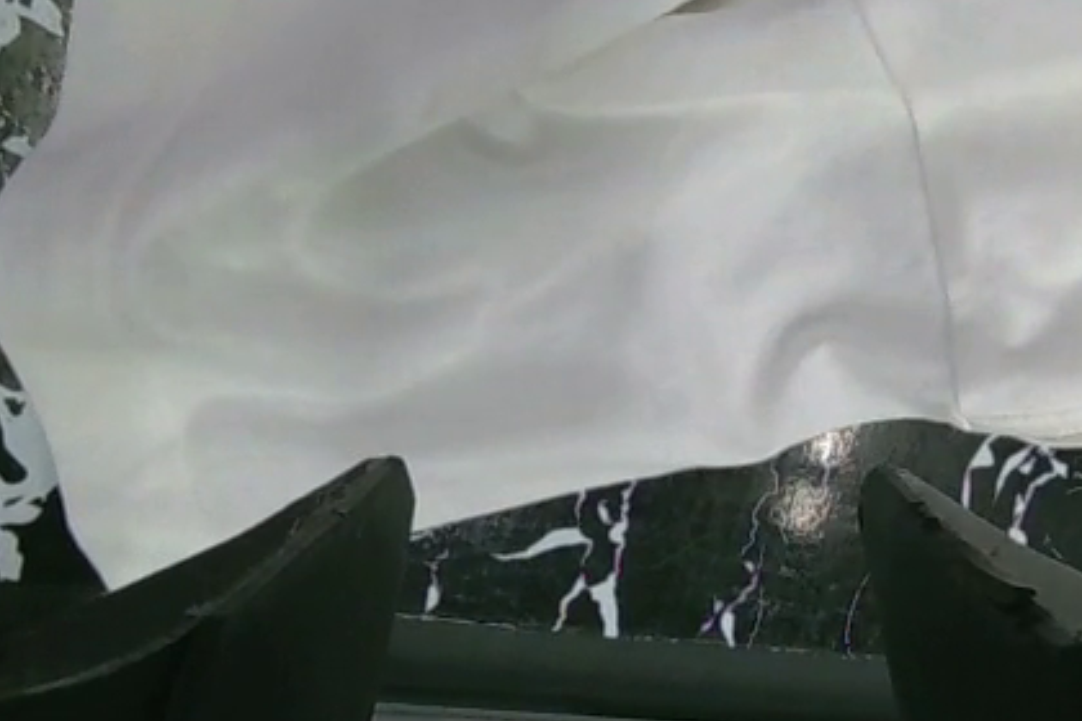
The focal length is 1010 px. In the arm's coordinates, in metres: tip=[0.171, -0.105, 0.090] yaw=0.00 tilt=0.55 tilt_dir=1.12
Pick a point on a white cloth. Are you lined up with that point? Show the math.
White cloth: at (568, 109)
Going straight down, the gripper lands at: (542, 315)
Error right in the image ≈ 0.006 m
Error up in the image ≈ 0.045 m
Image right, in the arm's axes = (cos(yaw), sin(yaw)) = (cos(0.00), sin(0.00)) = (1.000, 0.000)
Image up, in the arm's axes = (-sin(yaw), cos(yaw)) = (0.000, 1.000)
Move = error right * image right + error up * image up = 0.006 * (1.000, 0.000) + 0.045 * (0.000, 1.000) = (0.006, 0.045) m
New position = tip + move = (0.171, -0.105) + (0.006, 0.045) = (0.177, -0.060) m
Length of the move = sqrt(0.006^2 + 0.045^2) = 0.045 m
Lined up (within 0.02 m)? 0.045 >= 0.02, so no
